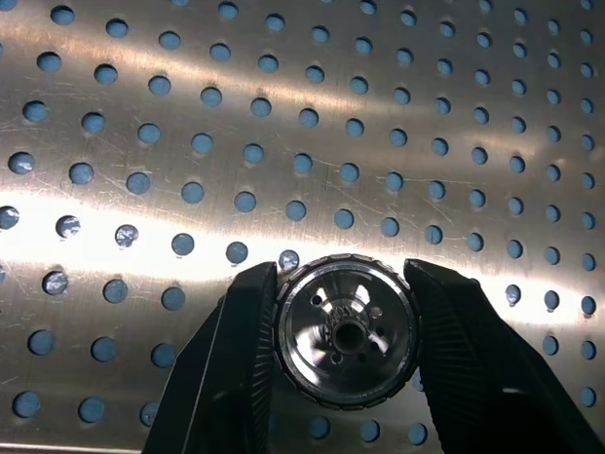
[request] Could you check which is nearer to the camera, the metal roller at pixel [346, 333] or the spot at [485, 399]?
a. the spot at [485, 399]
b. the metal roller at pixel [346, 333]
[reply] a
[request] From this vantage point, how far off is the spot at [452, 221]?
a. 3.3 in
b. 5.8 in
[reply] b
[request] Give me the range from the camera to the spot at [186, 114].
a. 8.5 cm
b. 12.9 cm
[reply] b
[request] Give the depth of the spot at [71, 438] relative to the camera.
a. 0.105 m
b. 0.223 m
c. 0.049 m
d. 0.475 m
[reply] a
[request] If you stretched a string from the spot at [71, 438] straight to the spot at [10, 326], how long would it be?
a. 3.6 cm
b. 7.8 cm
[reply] a
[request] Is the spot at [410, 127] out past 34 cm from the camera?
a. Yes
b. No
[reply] b
